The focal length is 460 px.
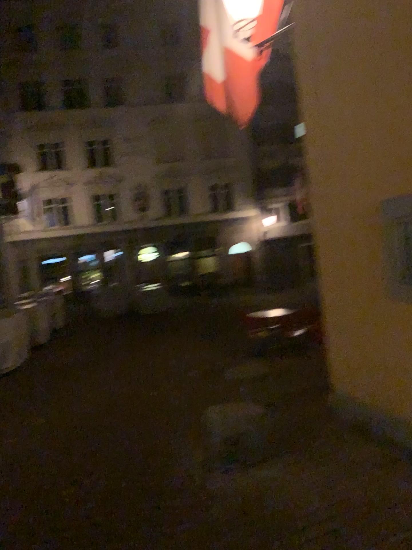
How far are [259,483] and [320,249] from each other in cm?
197

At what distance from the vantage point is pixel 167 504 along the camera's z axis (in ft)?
9.88

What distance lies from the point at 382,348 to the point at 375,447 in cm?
74

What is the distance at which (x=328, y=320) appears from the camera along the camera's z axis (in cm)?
400

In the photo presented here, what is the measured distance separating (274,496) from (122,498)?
3.42 ft

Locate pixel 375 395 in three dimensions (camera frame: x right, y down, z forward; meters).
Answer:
(1.33, 0.98, 3.57)

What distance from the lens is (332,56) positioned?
351 cm

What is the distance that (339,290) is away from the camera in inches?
150

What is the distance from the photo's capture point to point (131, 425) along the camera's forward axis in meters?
4.53

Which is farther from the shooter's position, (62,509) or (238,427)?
(238,427)

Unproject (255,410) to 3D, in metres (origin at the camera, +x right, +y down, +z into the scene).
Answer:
(0.41, 1.14, 3.70)

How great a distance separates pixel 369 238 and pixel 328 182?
653mm

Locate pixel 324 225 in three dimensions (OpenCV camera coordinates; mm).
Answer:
(1019, -371, 3918)

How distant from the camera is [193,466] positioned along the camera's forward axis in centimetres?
360

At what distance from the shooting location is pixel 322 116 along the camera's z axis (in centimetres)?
373

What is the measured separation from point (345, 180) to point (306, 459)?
7.00 feet

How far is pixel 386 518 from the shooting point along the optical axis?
2562 millimetres

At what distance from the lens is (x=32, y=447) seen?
4188 mm

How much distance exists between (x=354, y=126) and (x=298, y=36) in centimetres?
116
